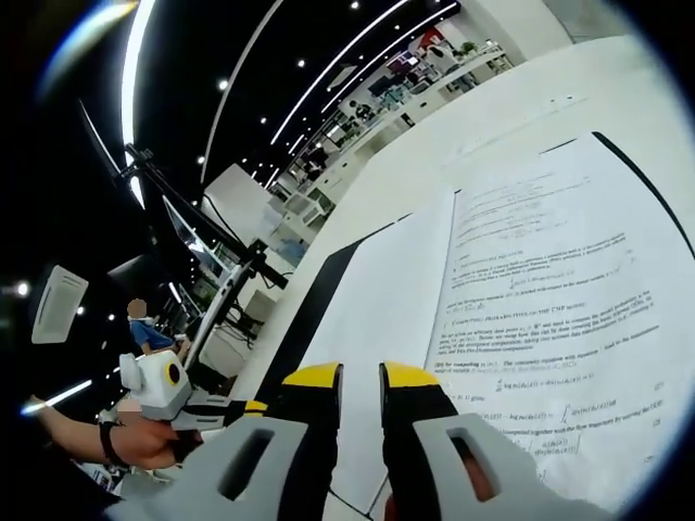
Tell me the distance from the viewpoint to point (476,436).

Its depth is about 4.9 cm.

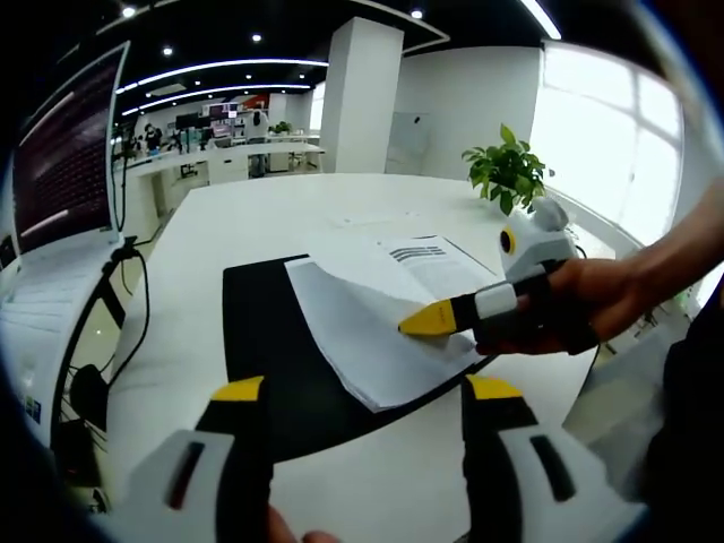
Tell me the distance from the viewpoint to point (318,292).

Its depth is about 34.5 cm.

